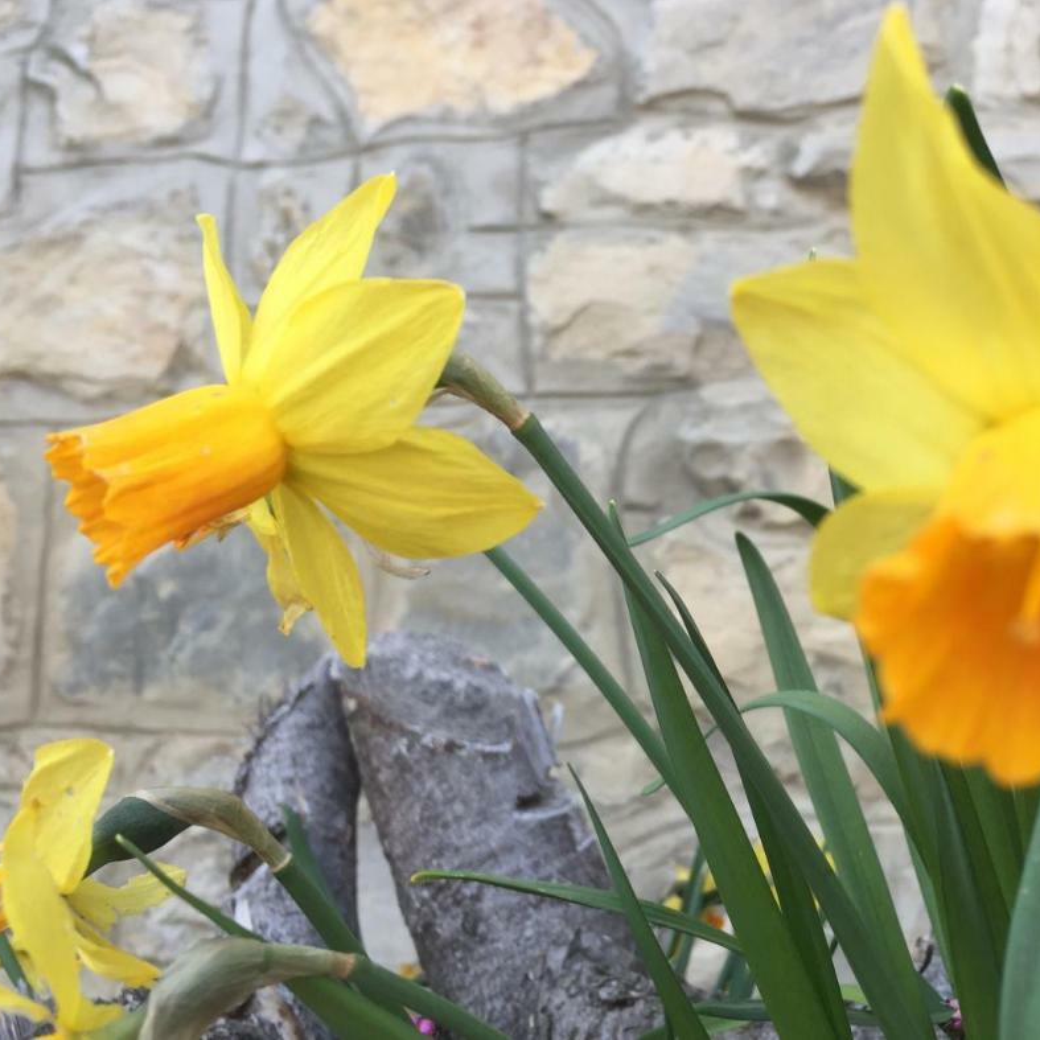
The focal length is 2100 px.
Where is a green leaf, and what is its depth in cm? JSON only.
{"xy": [823, 763], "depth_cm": 31.5}
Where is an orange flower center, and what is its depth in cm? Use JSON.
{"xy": [1020, 601], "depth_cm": 19.1}
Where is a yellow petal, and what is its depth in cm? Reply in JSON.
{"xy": [961, 253], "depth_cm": 19.6}
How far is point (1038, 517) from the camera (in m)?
0.183
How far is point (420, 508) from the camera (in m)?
0.246
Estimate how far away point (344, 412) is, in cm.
24.4
